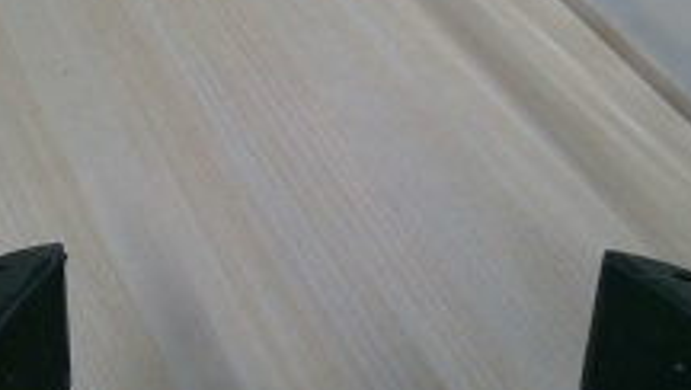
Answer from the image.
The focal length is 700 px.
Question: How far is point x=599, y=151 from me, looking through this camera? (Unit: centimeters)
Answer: 16.1 centimeters

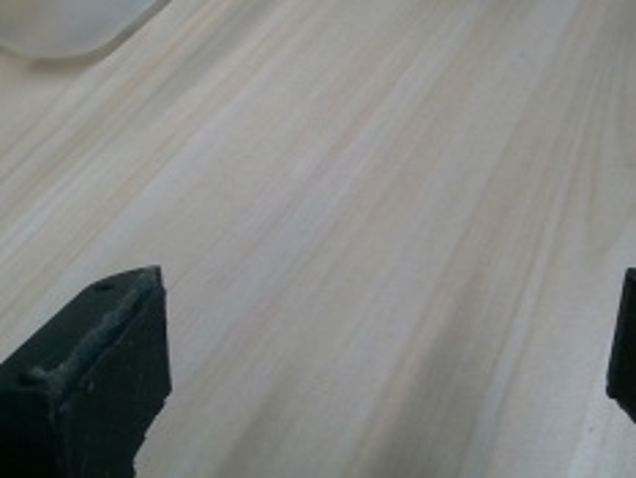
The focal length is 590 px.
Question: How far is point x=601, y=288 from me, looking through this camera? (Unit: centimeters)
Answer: 15.9 centimeters

